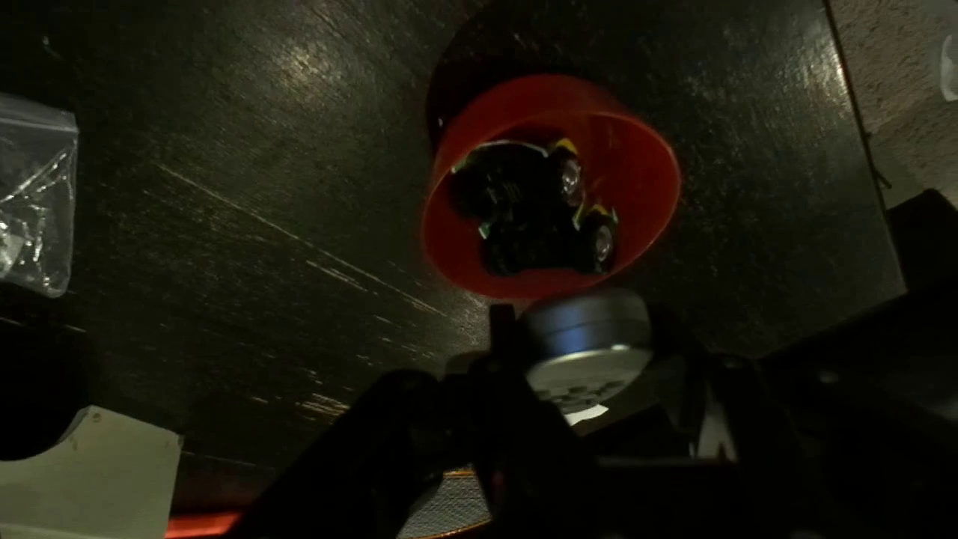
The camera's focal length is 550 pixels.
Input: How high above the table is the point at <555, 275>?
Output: 5.4 centimeters
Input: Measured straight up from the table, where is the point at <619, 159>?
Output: 2.1 centimeters
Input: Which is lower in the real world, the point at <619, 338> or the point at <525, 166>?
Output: the point at <525, 166>
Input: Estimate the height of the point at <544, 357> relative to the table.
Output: 14.7 centimeters
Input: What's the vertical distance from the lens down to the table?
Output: 21.8 centimeters
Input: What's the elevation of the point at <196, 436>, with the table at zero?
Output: 0.0 centimeters
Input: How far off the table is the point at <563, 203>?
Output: 5.4 centimeters
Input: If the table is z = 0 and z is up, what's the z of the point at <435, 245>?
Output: 4.9 centimeters
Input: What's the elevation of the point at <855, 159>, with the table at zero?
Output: 0.0 centimeters
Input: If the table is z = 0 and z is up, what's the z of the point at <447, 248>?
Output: 4.7 centimeters
